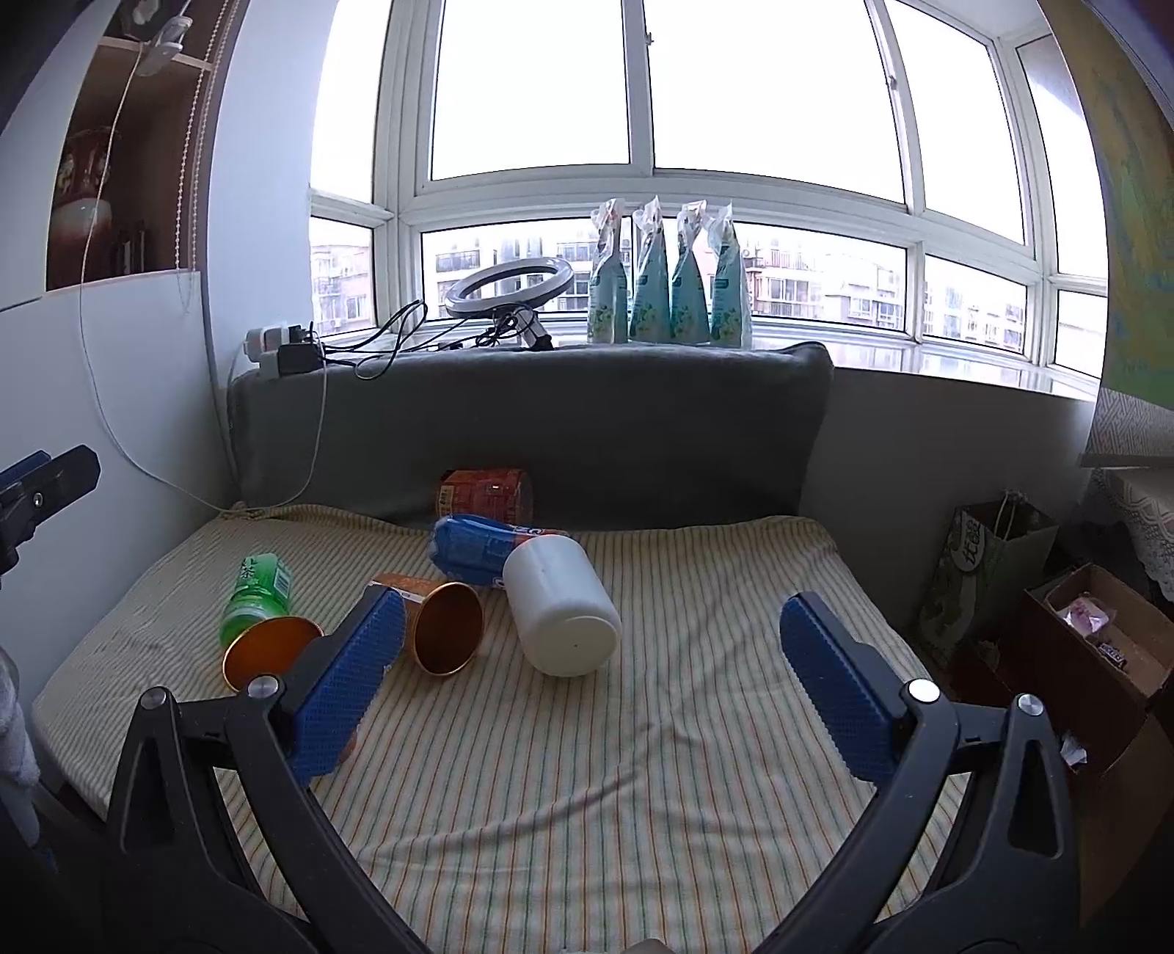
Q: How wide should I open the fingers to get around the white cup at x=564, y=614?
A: 6.5 centimetres
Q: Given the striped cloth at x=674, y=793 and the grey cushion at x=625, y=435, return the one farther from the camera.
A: The grey cushion
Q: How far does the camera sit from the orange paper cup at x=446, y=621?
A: 32.5 centimetres
